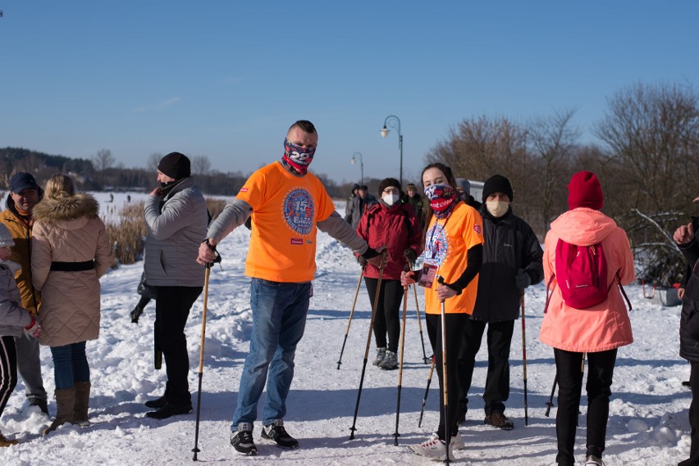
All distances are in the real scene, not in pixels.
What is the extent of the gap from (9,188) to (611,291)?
14.7ft

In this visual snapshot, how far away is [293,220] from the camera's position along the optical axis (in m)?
4.18

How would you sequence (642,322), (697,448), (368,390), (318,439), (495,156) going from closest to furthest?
(697,448)
(318,439)
(368,390)
(642,322)
(495,156)

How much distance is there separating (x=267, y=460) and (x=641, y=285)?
12672 mm

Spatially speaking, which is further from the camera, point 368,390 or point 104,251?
point 368,390

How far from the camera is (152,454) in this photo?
156 inches

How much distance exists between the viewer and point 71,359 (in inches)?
181

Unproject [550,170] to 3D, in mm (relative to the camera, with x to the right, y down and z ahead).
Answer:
(10582, -3276, 32500)

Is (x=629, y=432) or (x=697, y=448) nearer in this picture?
(x=697, y=448)

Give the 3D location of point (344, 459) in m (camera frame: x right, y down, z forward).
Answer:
(-0.03, 1.47, 4.01)

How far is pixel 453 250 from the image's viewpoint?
163 inches

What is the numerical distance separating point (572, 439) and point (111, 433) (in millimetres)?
3073

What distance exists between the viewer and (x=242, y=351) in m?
7.01

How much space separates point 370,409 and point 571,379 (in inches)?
73.9

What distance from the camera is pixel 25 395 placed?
5.11 m

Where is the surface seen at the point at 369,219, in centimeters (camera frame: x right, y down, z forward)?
(22, -14, 678)

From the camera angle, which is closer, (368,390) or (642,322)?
(368,390)

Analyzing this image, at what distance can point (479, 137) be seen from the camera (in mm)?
35531

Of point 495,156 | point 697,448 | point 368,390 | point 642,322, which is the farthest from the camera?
point 495,156

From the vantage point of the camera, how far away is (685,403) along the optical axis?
17.6 feet

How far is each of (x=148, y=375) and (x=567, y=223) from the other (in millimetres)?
4017

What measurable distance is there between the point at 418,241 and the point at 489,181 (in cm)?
171

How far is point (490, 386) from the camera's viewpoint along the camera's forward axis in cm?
484
